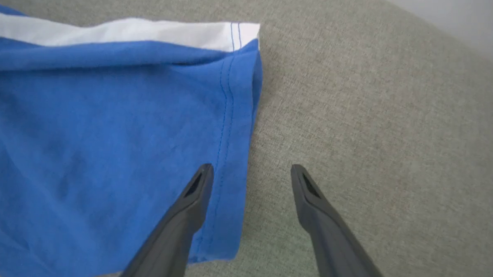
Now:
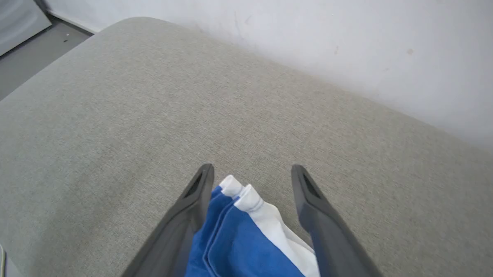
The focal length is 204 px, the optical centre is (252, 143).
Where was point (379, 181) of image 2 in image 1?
[355, 118]
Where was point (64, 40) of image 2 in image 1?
out of view
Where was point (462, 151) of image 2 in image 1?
[478, 63]
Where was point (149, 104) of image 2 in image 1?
out of view
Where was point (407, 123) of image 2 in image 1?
[406, 18]
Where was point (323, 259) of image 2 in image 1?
on the gripper
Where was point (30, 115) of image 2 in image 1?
out of view
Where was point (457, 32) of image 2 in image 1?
out of view
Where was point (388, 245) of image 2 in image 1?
[360, 226]
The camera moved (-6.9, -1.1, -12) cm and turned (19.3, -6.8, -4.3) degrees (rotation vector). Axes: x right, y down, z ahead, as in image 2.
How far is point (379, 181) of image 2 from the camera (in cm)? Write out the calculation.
In image 1: (355, 118)
Lens distortion: small
Without the rotation = (355, 118) rotated by (-19.3, 6.8, 4.3) degrees = (390, 198)
Parallax in y = 198 - 181 = 17 px
Pixels from centre = 198 - 143 = 55 px
Depth = (focal length * move down - pixels from centre * move ahead) / parallax = (204 * (-1.1) - 55 * (-12)) / 17 = (-224.4 - (-660)) / 17 = 435.6 / 17 = 25.6 cm
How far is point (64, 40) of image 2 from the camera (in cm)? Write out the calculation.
In image 1: out of view, so can't triangulate
Depth by eye: about 122.7 cm
